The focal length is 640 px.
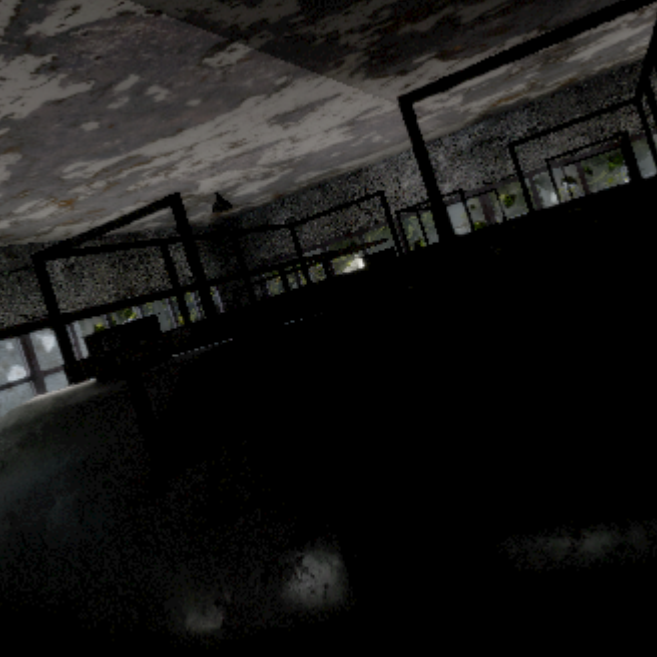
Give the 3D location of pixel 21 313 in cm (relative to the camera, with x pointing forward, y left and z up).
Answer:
(1440, 698, 39)

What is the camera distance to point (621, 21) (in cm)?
1167

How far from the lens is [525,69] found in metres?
13.2

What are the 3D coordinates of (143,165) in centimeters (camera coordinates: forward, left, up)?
(1118, 332, 295)

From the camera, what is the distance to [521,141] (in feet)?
20.0

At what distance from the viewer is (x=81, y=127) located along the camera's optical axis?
8.25m

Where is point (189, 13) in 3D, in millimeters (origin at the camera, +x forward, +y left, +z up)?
(6020, 1372, 3113)

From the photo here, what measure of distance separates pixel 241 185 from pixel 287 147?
3.07 m

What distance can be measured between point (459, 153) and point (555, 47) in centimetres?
650

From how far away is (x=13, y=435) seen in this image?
229 inches

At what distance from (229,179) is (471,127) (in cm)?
767

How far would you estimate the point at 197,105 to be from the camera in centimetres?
884

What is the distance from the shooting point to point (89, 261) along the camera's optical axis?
1656cm

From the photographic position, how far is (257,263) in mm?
21939

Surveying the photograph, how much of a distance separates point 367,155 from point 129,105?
10.6m

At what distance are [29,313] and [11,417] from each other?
925 centimetres

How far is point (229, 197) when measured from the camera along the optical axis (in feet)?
57.1

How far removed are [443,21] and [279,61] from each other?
2.40 m
